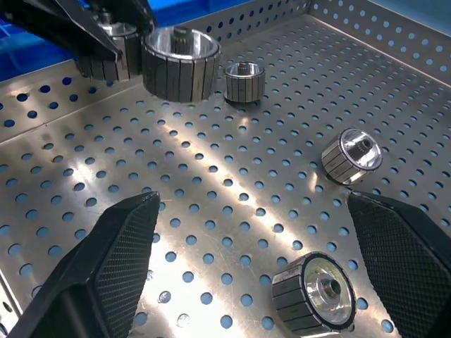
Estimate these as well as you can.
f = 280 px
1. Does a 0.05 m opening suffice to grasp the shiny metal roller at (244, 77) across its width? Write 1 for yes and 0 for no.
1
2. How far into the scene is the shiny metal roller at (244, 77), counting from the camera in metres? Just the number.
0.254
